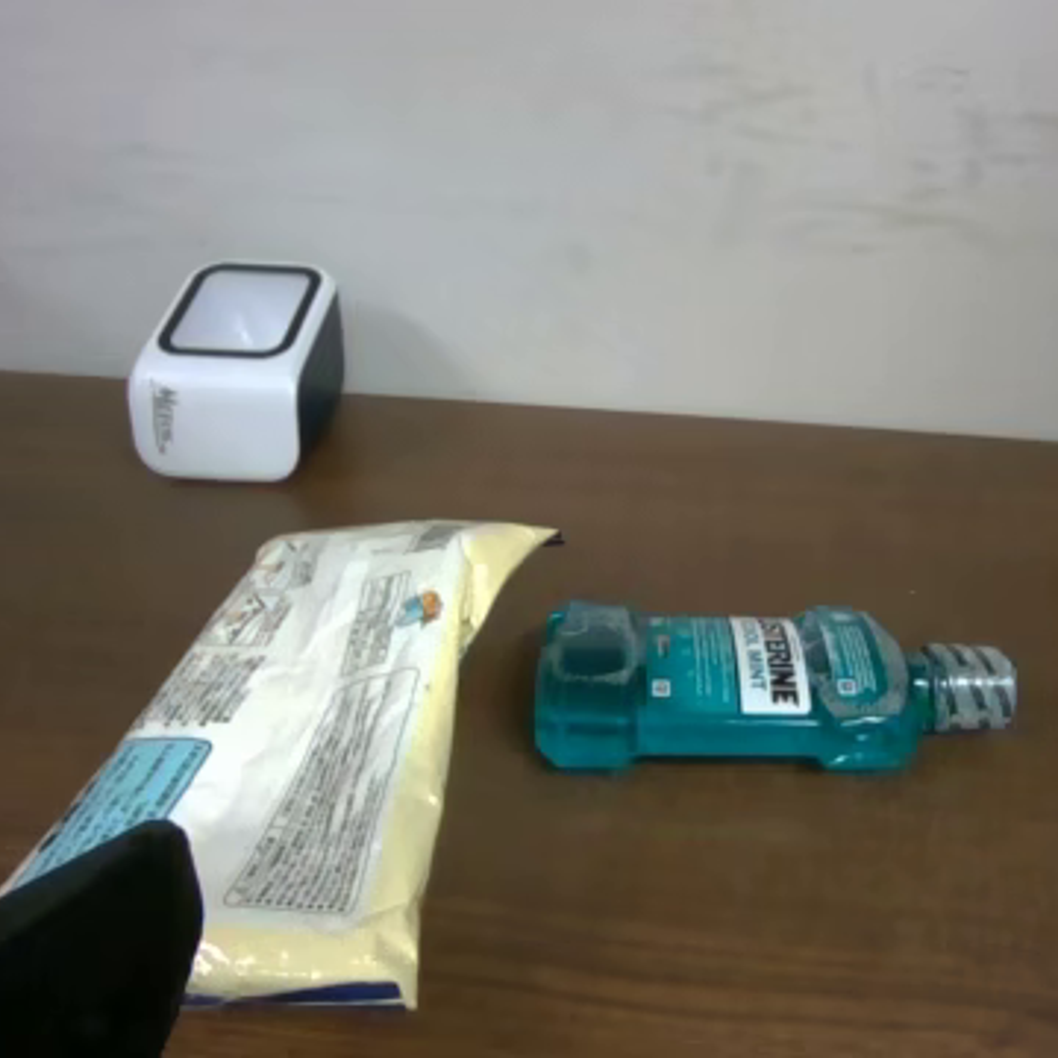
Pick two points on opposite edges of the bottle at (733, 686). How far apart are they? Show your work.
True span: about 17.5 cm
Edges: (536, 686), (1015, 686)
Apparent span = 1015 - 536 = 479 px
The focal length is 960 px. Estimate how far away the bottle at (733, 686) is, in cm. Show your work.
Depth = focal length * true span / apparent span = 960 * 17.5 / 479 = 35.1 cm
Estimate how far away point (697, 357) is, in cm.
61.2
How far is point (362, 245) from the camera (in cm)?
59.2
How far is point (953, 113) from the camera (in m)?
0.532
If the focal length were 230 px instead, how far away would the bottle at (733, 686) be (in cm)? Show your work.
Depth = focal length * true span / apparent span = 230 * 17.5 / 479 = 8.4 cm
